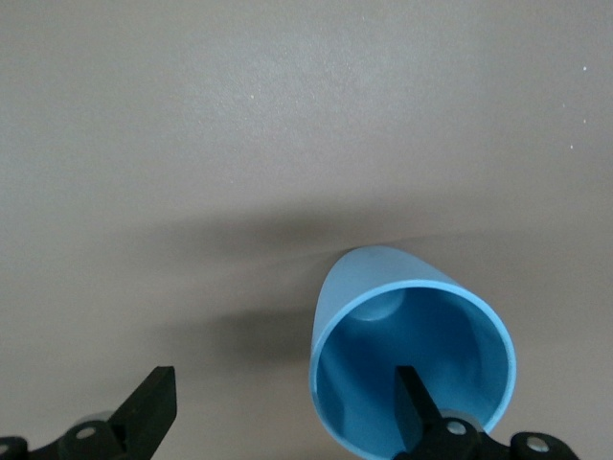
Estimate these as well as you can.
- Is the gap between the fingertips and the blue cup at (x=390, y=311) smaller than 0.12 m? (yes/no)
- Yes.
